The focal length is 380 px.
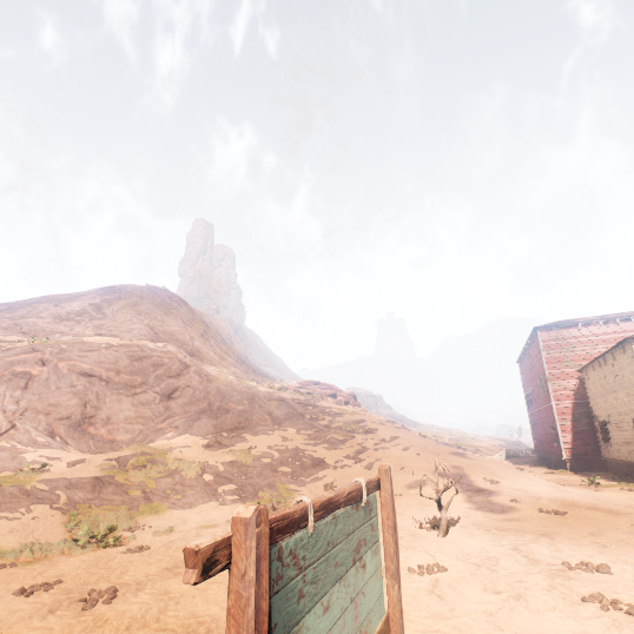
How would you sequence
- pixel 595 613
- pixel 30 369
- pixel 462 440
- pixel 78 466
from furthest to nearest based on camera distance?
1. pixel 462 440
2. pixel 30 369
3. pixel 78 466
4. pixel 595 613

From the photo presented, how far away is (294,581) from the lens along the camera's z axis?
218cm

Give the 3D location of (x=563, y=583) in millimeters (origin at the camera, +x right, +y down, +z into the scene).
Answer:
(4466, 4847, 6573)

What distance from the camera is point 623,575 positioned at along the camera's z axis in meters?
6.80

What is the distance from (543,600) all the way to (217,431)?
1923cm

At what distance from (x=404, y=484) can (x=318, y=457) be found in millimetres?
5266

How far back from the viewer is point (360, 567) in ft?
10.7

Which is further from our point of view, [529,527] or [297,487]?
[297,487]

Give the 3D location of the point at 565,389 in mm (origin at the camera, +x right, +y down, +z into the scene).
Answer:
(19292, 5723, 28677)

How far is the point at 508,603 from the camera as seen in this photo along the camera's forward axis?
586 cm

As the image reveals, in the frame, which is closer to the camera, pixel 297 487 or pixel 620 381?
pixel 297 487

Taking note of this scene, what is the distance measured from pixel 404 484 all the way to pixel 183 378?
17.2 meters

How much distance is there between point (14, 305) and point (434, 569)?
47.0m

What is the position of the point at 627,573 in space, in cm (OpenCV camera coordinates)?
(594, 492, 692)

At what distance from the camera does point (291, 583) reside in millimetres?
2149

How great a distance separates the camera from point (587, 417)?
90.6ft

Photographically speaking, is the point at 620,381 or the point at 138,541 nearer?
the point at 138,541

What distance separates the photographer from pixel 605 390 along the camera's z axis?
23.2m

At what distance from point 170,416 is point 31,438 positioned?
7.12m

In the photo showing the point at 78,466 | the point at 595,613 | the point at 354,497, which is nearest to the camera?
the point at 354,497

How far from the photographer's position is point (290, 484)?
56.0 feet

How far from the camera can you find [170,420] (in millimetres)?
23504

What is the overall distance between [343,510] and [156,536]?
1122cm
